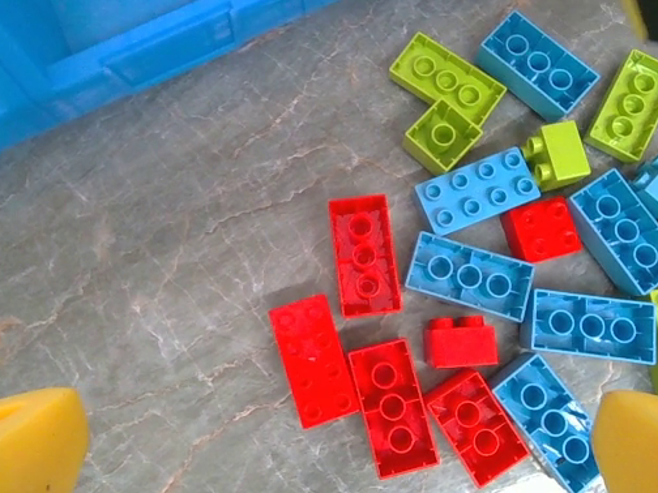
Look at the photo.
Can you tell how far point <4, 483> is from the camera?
7.4 cm.
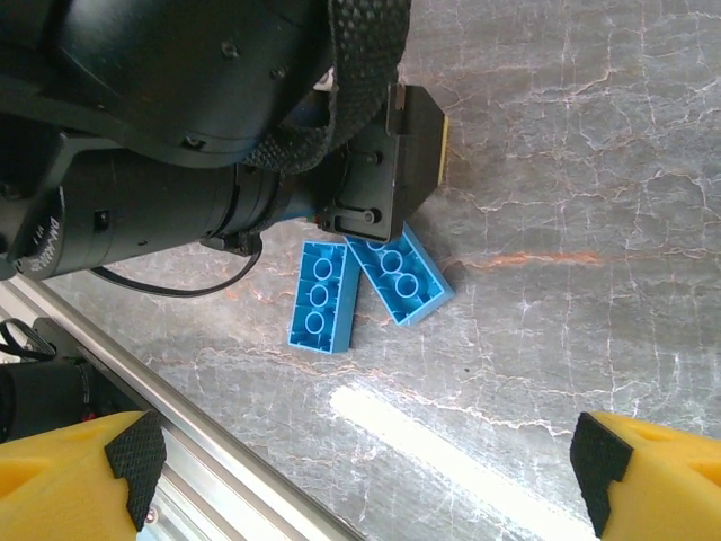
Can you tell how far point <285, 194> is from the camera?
15.0 cm.
